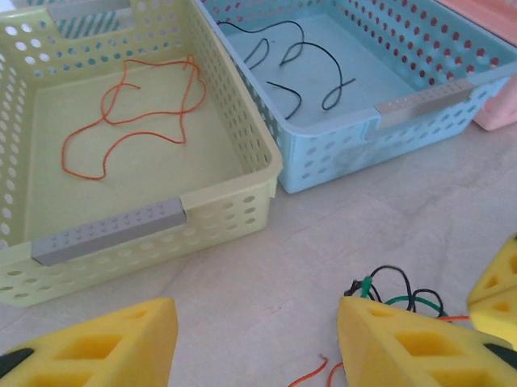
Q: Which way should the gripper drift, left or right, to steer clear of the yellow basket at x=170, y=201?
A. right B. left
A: A.
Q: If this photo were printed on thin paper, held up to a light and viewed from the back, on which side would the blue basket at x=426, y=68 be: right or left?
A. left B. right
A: A.
